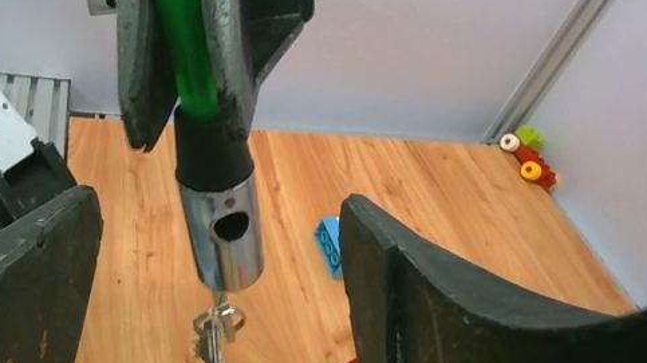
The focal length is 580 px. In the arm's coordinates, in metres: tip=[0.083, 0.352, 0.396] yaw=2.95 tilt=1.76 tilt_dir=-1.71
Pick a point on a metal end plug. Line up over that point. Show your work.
Metal end plug: pixel (223, 228)
Going straight down, the gripper lands at: (219, 201)
Gap right in the picture ~ 0.003 m
Gap up in the picture ~ 0.000 m
Picture right, in the arm's axes = (cos(yaw), sin(yaw)) = (cos(2.95), sin(2.95)) = (-0.982, 0.190)
Picture up, in the arm's axes = (-sin(yaw), cos(yaw)) = (-0.190, -0.982)
Move = gap right * picture right + gap up * picture up = 0.003 * (-0.982, 0.190) + 0.000 * (-0.190, -0.982) = (-0.003, 0.001) m
Goal = tip + move = (0.083, 0.352) + (-0.003, 0.001) = (0.080, 0.353) m
Distance to move = sqrt((-0.003)**2 + 0.001**2) = 0.003 m
Already lined up (within 0.02 m)? 0.003 < 0.02, so yes
